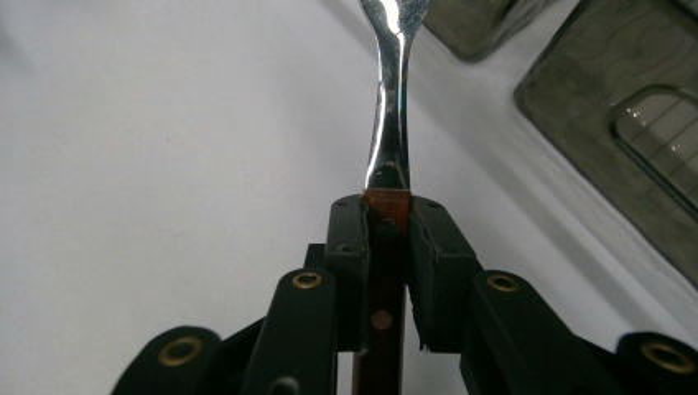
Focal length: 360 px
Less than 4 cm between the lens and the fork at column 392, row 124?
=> no
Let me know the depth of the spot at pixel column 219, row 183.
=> 16.7 cm
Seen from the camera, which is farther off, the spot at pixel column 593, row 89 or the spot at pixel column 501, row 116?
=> the spot at pixel column 501, row 116
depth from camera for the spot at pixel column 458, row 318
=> 7.1 cm
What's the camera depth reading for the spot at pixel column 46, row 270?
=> 16.6 cm
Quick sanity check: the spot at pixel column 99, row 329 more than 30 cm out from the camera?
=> no
